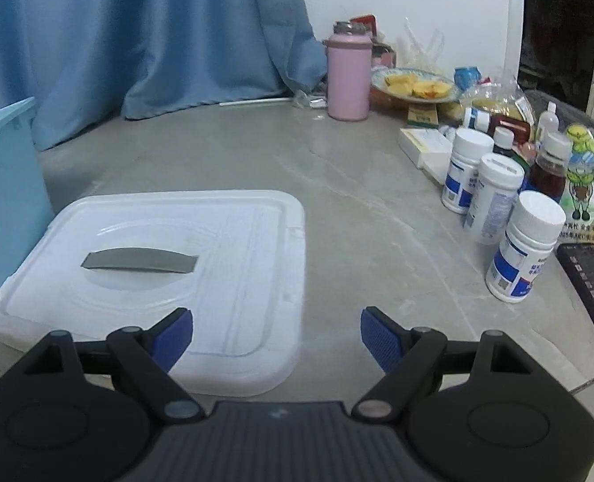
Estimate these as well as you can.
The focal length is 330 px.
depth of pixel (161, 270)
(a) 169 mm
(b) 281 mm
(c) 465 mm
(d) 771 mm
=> (b) 281 mm
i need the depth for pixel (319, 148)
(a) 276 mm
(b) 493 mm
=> (b) 493 mm
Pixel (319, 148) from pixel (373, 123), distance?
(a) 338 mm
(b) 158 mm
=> (b) 158 mm
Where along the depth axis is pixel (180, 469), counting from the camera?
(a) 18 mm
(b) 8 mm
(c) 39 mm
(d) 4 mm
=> (c) 39 mm
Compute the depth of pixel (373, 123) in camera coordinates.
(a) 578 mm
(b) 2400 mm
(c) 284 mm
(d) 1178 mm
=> (a) 578 mm
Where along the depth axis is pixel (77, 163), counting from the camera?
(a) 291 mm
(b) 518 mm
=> (b) 518 mm
